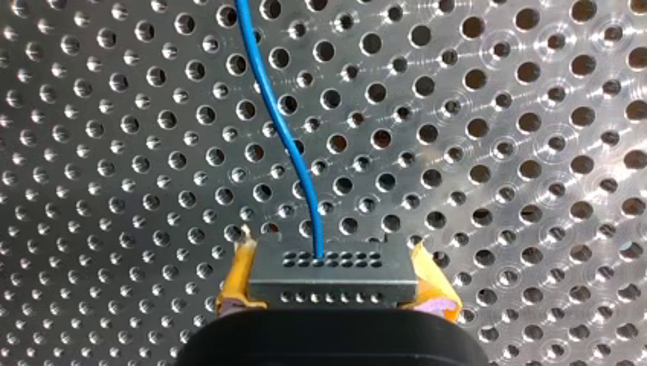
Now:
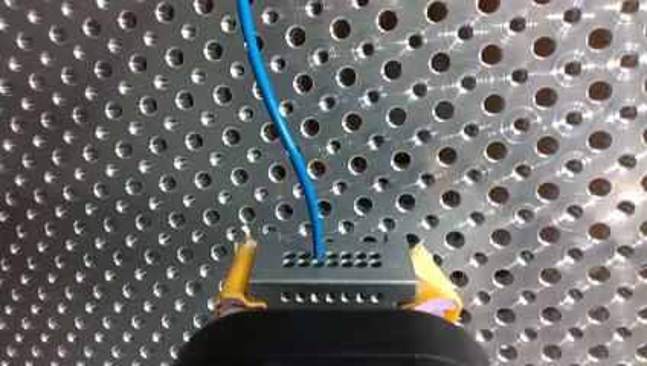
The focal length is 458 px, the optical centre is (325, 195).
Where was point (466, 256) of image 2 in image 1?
[446, 237]
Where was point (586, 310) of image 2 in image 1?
[568, 290]
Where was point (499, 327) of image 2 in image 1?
[480, 307]
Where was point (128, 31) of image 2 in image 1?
out of view
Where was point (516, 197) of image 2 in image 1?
[498, 175]
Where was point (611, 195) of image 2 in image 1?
[593, 173]
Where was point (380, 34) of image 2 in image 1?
out of view
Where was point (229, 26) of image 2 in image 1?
out of view
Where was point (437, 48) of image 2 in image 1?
out of view
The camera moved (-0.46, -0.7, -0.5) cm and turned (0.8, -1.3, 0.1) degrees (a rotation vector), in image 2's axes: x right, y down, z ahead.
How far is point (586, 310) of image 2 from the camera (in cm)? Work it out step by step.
Match in image 1: (568, 290)
Lens distortion: small
With the camera's turn undone = (568, 290) rotated by (-0.8, 1.3, -0.1) degrees = (582, 297)
Parallax in y = 297 - 310 = -13 px
Pixels from centre = 297 - 195 = 102 px
Depth = (focal length · move down - pixels from centre · move ahead) / parallax = (458 · (-0.7) - 102 · (-0.5)) / (-13) = (-320.6 - (-51)) / (-13) = -269.6 / (-13) = 20.7 cm
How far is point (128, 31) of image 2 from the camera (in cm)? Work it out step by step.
Match in image 1: out of view, so can't triangulate
Estimated depth ≈ 21.9 cm
